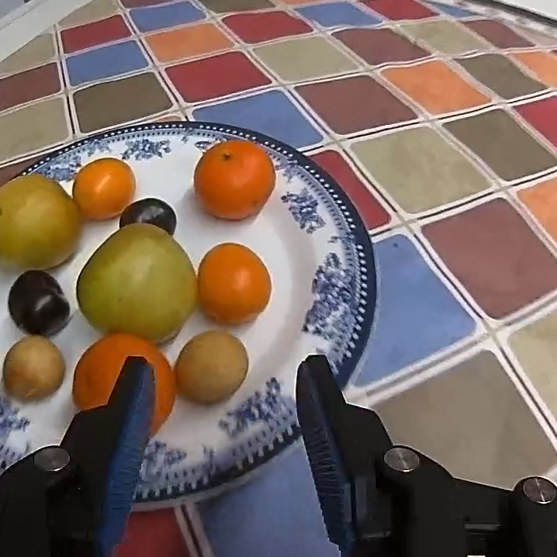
In Hebrew reading order, which of the green pear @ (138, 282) or the large orange @ (233, 178) would be read last?
Options: the large orange | the green pear
=> the green pear
From the camera's view, which side of the green pear faces away from the large orange @ (233, 178), left or right, so a sideways reach there won't hit the large orange @ (233, 178)?
Options: left | right
=> left
